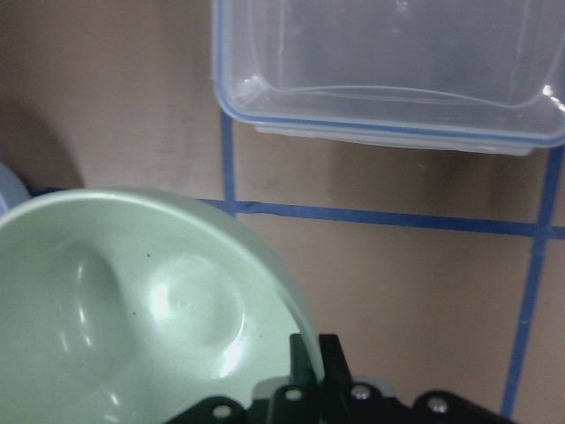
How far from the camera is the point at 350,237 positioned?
335 mm

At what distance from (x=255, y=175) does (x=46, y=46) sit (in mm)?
210

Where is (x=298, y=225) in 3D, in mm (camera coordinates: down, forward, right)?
(11, 343, 12)

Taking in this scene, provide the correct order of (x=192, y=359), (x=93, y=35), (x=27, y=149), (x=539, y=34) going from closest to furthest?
(x=192, y=359) → (x=539, y=34) → (x=93, y=35) → (x=27, y=149)

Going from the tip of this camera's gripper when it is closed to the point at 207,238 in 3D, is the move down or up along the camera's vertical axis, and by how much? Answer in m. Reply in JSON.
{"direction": "up", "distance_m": 0.047}

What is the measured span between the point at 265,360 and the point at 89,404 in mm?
78

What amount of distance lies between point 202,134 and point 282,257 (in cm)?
12.3

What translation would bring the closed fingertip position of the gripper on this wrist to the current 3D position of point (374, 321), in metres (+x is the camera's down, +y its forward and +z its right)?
(0.035, 0.188, 0.065)

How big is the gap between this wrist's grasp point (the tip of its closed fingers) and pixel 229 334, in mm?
45

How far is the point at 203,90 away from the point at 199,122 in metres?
0.03

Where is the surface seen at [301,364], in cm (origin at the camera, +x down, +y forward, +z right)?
(4.9, 13.3, 0.6)

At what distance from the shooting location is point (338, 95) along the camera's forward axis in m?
0.31

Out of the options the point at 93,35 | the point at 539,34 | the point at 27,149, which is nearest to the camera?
the point at 539,34

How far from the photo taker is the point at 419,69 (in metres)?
0.29

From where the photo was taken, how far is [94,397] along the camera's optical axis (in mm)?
177

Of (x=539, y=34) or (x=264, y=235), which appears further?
(x=264, y=235)

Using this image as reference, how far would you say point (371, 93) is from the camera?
30.6cm

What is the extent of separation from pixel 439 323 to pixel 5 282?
11.89 inches

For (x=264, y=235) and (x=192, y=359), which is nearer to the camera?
(x=192, y=359)

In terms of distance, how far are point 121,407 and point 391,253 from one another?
0.22 m

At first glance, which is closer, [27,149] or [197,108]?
[197,108]

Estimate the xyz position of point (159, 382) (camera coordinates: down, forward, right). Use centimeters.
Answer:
(7.8, 18.9, -5.8)

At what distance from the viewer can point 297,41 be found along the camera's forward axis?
0.31 m

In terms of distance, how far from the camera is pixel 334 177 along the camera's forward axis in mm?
327

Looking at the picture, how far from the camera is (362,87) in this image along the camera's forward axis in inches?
12.05

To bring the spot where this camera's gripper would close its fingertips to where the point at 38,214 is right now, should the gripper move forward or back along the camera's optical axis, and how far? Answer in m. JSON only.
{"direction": "back", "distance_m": 0.019}

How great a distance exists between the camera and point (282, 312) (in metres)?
0.16
